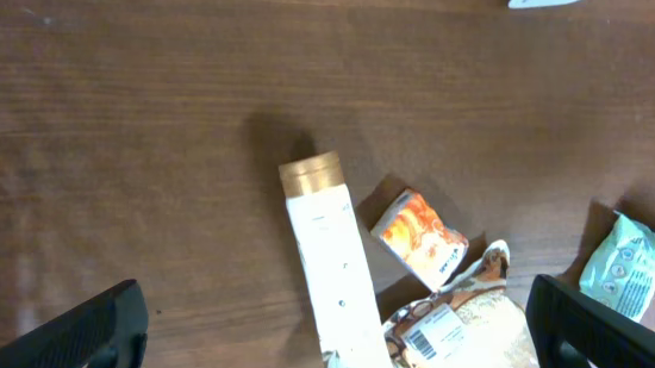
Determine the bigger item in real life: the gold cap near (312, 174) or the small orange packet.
The small orange packet.
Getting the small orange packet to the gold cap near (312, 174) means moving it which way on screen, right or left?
Left.
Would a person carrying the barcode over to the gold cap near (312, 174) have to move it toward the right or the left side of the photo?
Left.
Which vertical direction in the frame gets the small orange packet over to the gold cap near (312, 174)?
Up.
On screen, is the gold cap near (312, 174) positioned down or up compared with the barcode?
Up.
